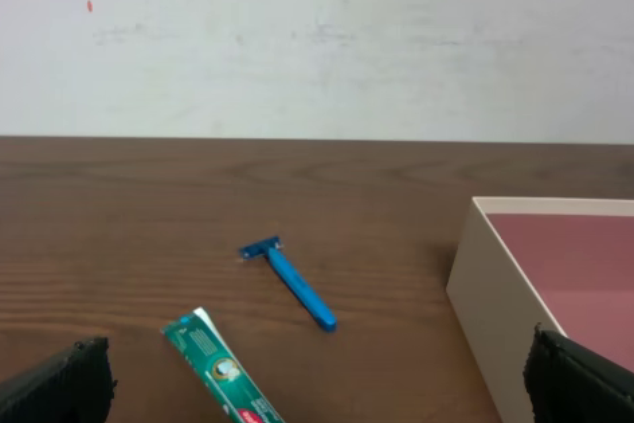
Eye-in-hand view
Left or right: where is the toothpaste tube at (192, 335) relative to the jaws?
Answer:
left
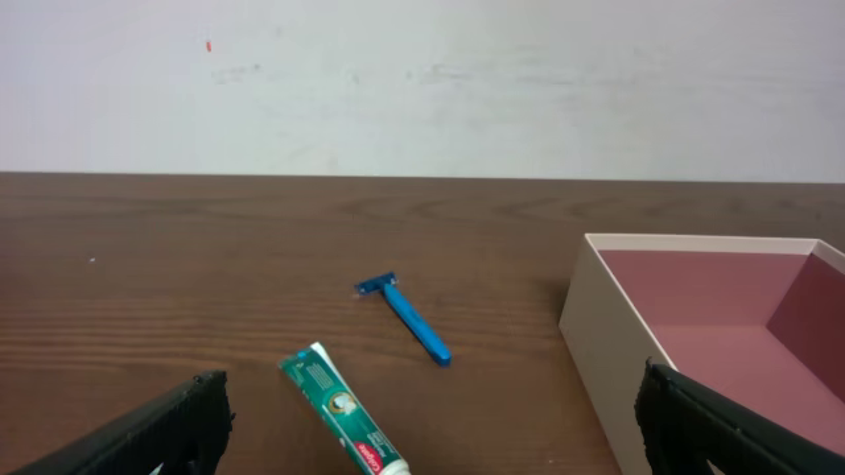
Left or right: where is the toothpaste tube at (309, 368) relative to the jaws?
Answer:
left
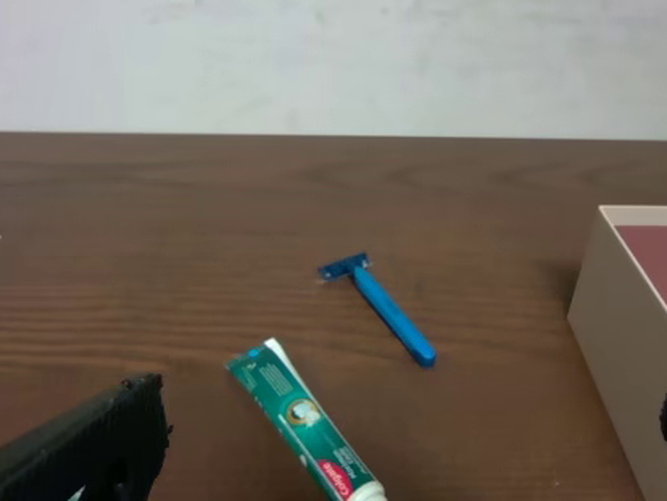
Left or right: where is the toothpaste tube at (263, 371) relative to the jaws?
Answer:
left
